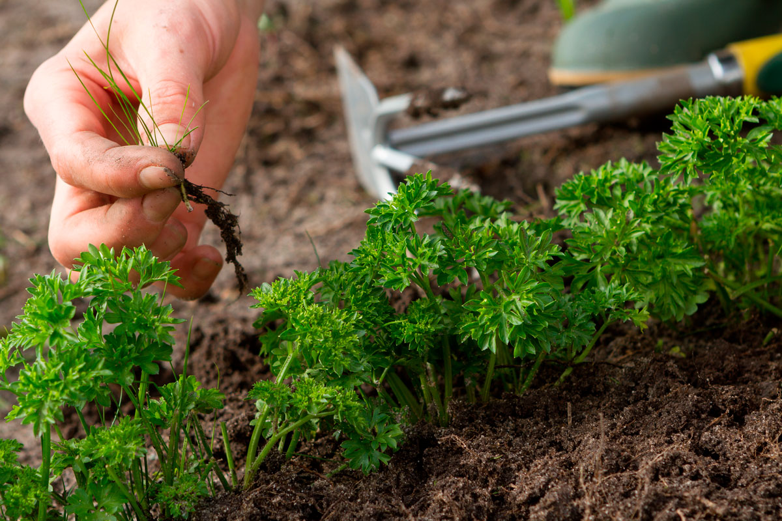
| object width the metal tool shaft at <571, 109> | 2.0 centimetres |
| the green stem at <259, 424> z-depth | 34.9 centimetres |
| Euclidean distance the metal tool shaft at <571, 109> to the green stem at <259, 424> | 35.2 centimetres |
